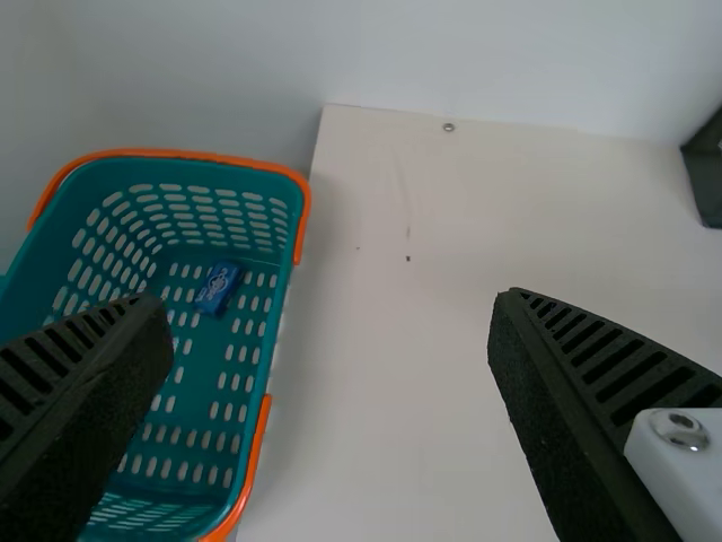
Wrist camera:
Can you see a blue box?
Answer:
yes
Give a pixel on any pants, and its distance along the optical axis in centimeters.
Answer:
not in view
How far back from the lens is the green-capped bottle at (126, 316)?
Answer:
not found
